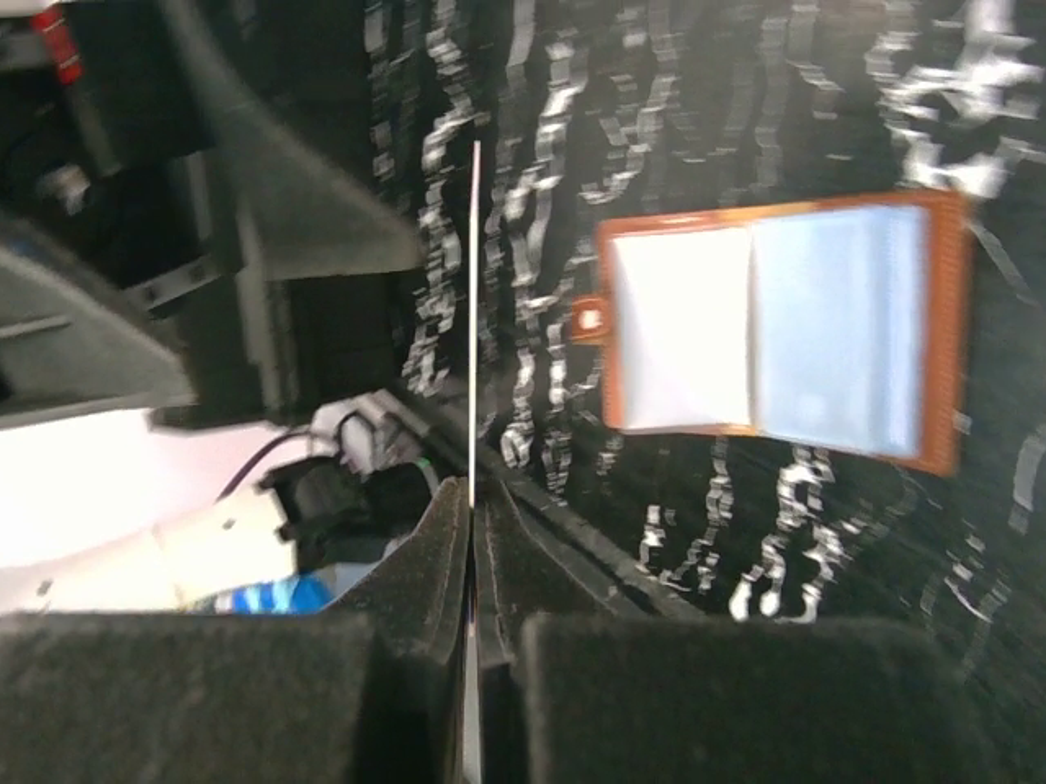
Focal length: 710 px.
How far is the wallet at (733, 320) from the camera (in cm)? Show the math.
Physical size ≈ 15.4 cm
Opposite edges: (574, 311), (962, 333)
Apparent size = √((962 − 574)² + (333 − 311)²) = 389 px
Depth = focal length × physical size ÷ apparent size = 710 × 15.4 ÷ 389 = 28.1 cm
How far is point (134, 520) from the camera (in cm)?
79.2
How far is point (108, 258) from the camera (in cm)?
23.6
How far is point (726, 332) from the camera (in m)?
0.321
